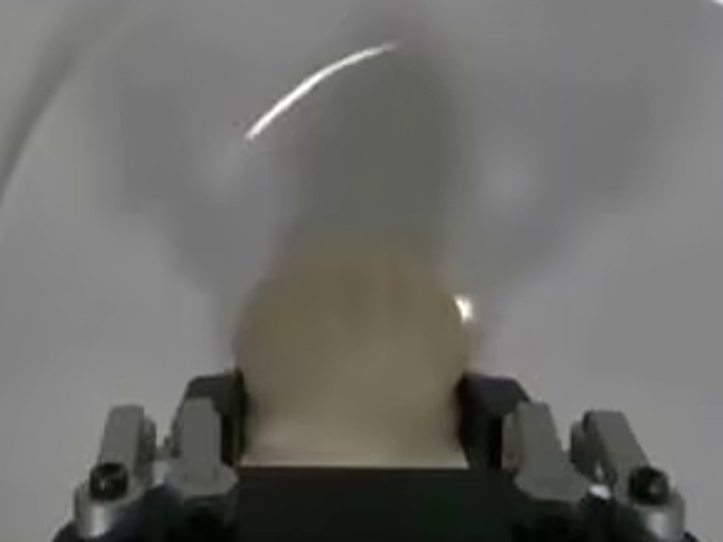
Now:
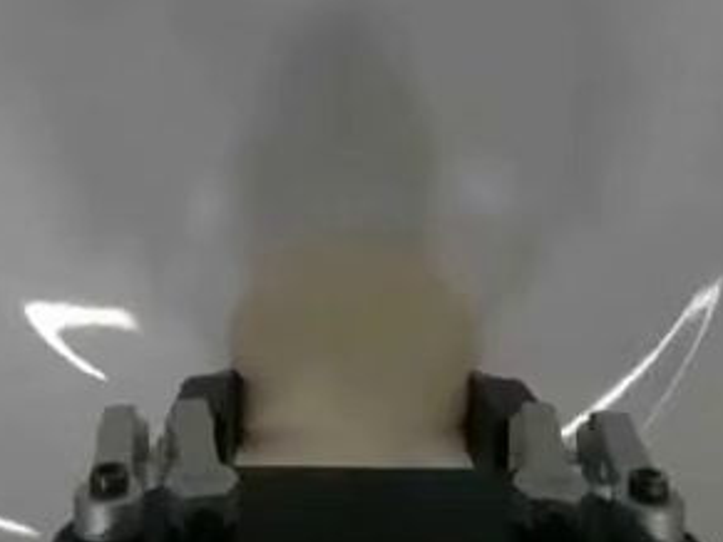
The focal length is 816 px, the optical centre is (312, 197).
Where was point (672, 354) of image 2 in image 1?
out of view
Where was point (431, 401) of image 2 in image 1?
moved
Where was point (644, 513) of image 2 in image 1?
on the gripper
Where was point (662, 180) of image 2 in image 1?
out of view
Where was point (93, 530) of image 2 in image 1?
on the gripper
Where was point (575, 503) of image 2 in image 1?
on the gripper
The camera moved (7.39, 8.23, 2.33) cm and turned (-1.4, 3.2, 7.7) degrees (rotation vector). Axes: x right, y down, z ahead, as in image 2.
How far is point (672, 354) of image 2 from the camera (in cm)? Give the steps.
Same point in image 1: out of view, so can't triangulate
Depth ~ 26.7 cm
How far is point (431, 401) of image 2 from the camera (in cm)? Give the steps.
Same point in image 1: it moved, so can't triangulate
Depth ~ 22.0 cm
